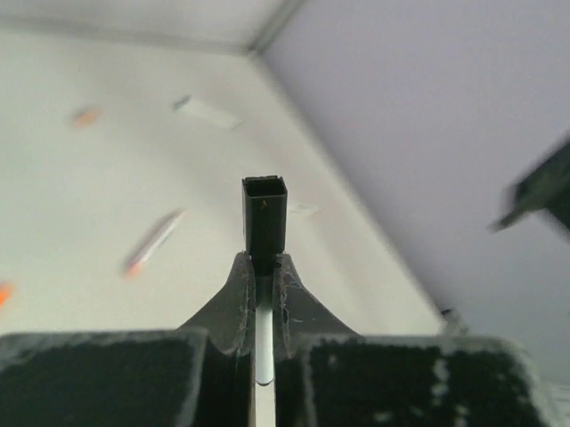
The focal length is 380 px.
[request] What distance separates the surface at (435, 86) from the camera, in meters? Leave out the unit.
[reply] 0.740
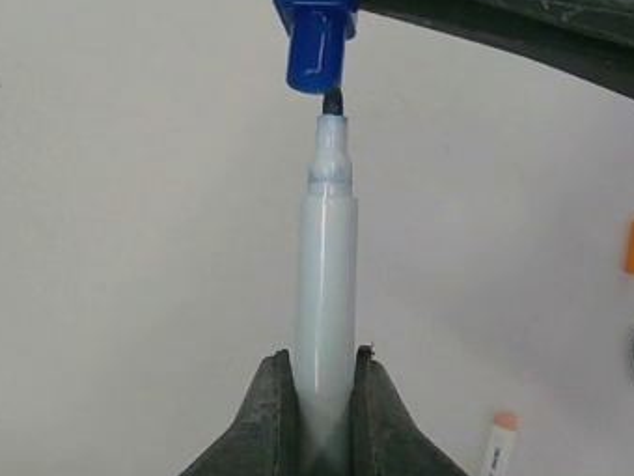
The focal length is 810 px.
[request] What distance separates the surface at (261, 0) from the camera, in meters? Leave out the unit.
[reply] 0.315
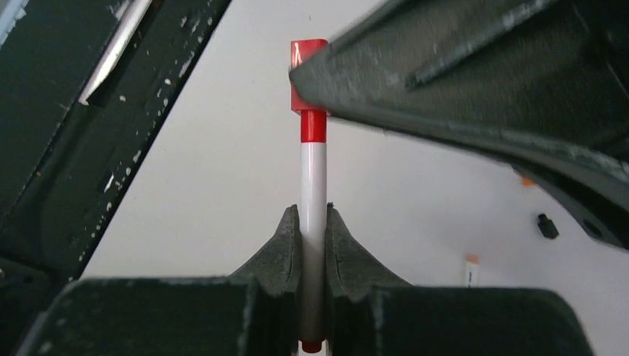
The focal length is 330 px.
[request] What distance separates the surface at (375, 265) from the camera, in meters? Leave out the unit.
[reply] 0.085
